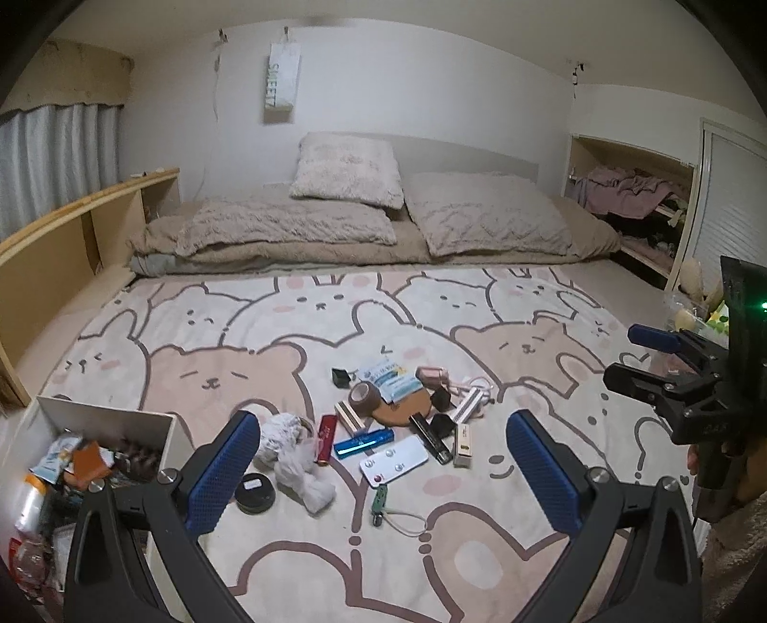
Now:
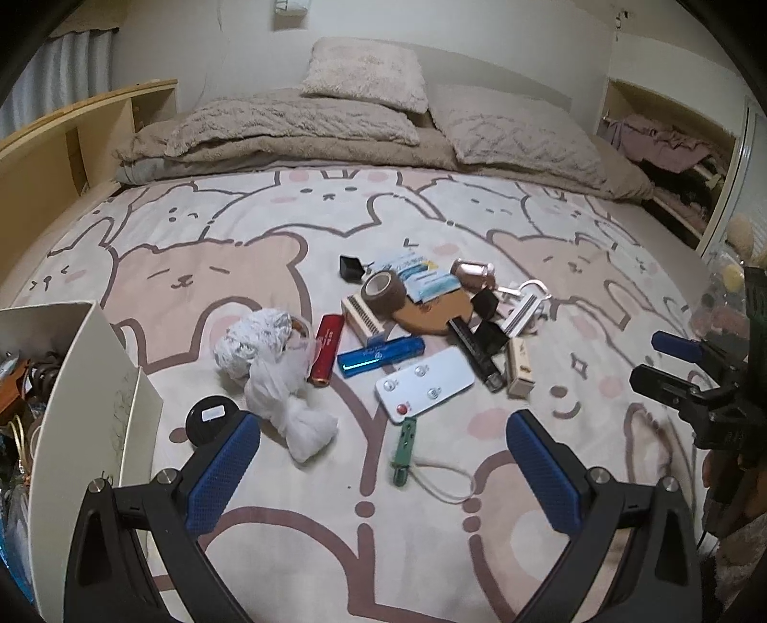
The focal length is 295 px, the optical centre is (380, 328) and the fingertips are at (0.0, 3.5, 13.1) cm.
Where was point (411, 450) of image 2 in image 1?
[384, 503]
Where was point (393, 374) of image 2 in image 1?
[371, 456]
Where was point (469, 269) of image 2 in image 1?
[429, 373]
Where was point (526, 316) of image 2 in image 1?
[471, 406]
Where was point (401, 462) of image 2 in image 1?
[378, 511]
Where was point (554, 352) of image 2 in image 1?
[496, 429]
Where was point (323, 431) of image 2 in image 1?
[327, 494]
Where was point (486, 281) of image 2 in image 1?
[442, 380]
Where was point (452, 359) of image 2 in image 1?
[413, 443]
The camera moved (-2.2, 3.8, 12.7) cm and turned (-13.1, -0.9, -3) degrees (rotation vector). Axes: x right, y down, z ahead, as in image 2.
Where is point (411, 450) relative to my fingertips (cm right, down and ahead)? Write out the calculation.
In image 1: (384, 503)
Lens distortion: too large to triangulate
Depth: about 19.6 cm
Right of the camera: about 2.2 cm
Down from the camera: about 8.6 cm
Offset = (right, down, depth) - fingertips = (2.2, 8.6, 19.6) - (0.0, 3.5, 13.1) = (2.2, 5.1, 6.5) cm
Is that point where the fingertips would close? no
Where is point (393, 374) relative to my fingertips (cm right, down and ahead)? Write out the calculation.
In image 1: (371, 456)
Lens distortion: too large to triangulate
Depth: about 23.9 cm
Right of the camera = (x - centre x) * depth / focal length = (393 - 380) * 23.9 / 295 = 1.1 cm
Down from the camera = (y - centre y) * depth / focal length = (374 - 328) * 23.9 / 295 = 3.7 cm
Offset = (right, down, depth) - fingertips = (1.1, 3.7, 23.9) - (0.0, 3.5, 13.1) = (1.1, 0.2, 10.8) cm
Is that point where the fingertips would close? no
